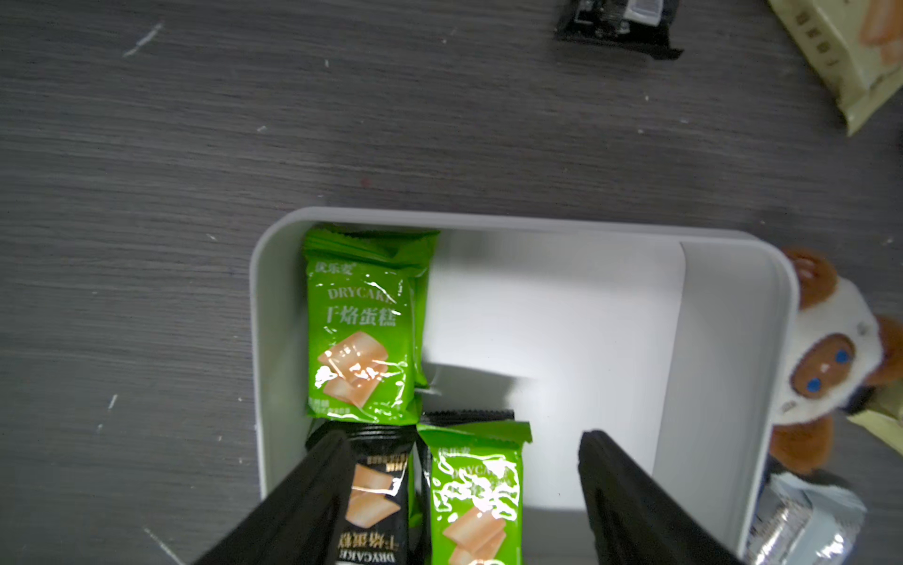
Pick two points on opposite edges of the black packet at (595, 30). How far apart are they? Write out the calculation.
True span ≈ 4.7 cm
Endpoints: (555, 30), (669, 30)
Span in the image = 669 - 555 = 114 px
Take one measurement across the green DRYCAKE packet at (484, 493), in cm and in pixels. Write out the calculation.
True span ≈ 4.1 cm
Endpoints: (428, 496), (522, 492)
Span in the image = √((522 - 428)² + (496 - 492)²) = 94 px
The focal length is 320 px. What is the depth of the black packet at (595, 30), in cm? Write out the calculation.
Depth = focal length · true span / span in the image = 320 · 4.7 / 114 = 13.2 cm
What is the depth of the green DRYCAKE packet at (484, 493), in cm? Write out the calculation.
Depth = focal length · true span / span in the image = 320 · 4.1 / 94 = 14.0 cm
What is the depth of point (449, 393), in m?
0.165
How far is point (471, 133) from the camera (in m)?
0.150
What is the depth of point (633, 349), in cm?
16.5
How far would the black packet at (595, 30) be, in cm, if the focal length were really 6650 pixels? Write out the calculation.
Depth = focal length · true span / span in the image = 6650 · 4.7 / 114 = 274.2 cm
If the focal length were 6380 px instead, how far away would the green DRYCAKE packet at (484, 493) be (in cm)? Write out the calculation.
Depth = focal length · true span / span in the image = 6380 · 4.1 / 94 = 278.3 cm
